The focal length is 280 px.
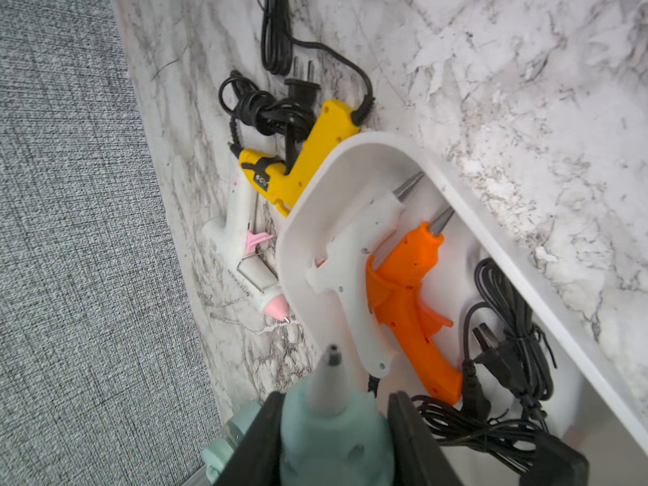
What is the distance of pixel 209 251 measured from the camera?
42.8 centimetres

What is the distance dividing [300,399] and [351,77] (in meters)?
0.211

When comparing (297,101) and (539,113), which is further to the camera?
(297,101)

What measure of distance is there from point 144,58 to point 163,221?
233 mm

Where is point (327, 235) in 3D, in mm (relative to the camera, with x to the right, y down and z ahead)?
(4, -6, 251)

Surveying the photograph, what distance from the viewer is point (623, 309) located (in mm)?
145

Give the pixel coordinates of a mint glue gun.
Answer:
[335,450]

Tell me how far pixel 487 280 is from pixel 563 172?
0.225 feet

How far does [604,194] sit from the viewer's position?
5.50 inches

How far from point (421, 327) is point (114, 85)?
0.586 metres

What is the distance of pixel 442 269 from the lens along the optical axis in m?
0.201

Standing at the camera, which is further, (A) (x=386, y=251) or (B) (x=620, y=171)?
(A) (x=386, y=251)

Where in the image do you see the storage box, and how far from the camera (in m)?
[360, 144], 0.157 m

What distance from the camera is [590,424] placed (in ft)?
0.551

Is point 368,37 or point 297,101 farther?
point 297,101

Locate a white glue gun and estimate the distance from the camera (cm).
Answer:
(356,248), 22.0 cm

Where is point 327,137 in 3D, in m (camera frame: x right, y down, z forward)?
(0.004, -0.076, 0.216)

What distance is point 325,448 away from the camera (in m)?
0.068

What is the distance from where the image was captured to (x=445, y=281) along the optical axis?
7.93 inches

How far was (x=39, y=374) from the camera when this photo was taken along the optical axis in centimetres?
47.0

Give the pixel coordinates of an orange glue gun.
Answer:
[403, 287]
